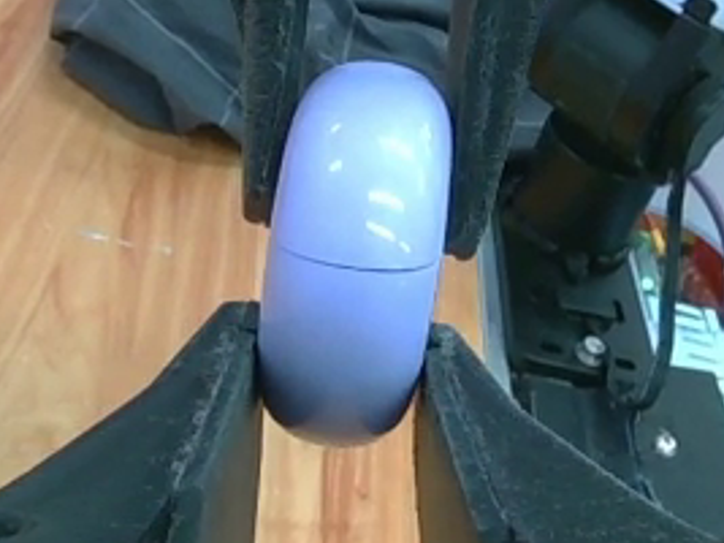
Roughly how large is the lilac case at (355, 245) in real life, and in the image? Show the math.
True size ≈ 4.5 cm
Opposite edges: (329, 440), (381, 64)
Apparent size = √((381 − 329)² + (440 − 64)²) = 380 px
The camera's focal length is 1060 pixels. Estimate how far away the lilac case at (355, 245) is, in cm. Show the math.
Distance = focal length × true size ÷ apparent size = 1060 × 4.5 ÷ 380 = 12.6 cm
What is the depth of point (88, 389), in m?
0.396
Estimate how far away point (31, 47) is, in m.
0.556
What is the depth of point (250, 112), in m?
0.134
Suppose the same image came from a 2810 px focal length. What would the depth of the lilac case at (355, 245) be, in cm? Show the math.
Distance = focal length × true size ÷ apparent size = 2810 × 4.5 ÷ 380 = 33.3 cm
